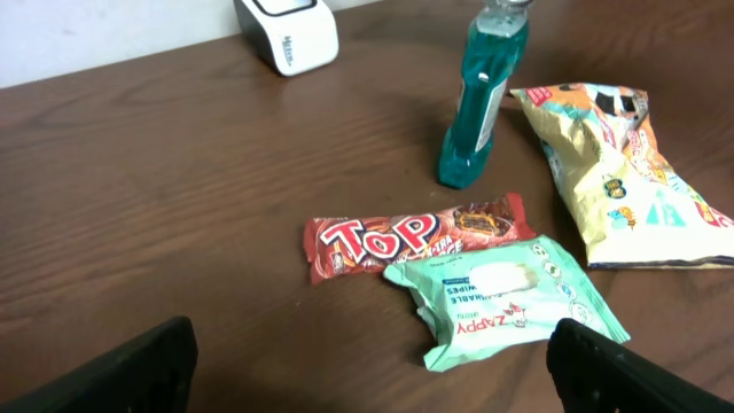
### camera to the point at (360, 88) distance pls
The camera is 43.3 centimetres from the point at (360, 88).

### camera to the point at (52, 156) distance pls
The camera is 34.4 centimetres from the point at (52, 156).

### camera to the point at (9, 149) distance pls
The camera is 34.9 centimetres from the point at (9, 149).

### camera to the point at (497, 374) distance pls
The camera is 22.2 centimetres from the point at (497, 374).

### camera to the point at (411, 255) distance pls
The camera is 25.9 centimetres from the point at (411, 255).

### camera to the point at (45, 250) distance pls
The camera is 27.4 centimetres from the point at (45, 250).

